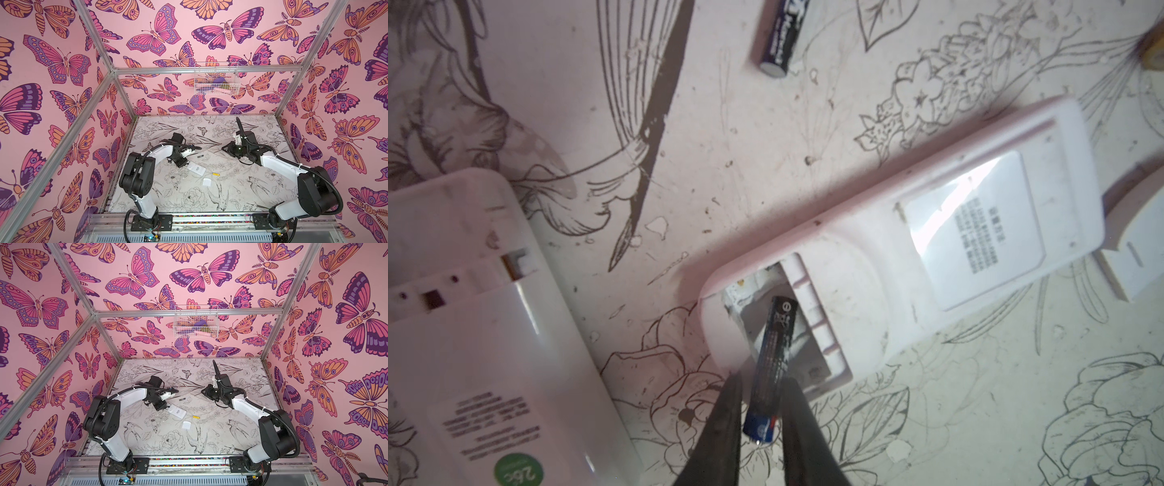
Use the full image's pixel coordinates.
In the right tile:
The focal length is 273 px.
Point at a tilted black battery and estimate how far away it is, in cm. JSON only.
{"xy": [772, 361], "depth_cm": 9.5}
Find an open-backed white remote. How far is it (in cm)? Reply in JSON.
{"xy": [913, 252], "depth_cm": 9.5}
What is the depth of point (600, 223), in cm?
9.9
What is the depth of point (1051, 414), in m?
0.132
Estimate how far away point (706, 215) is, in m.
0.101
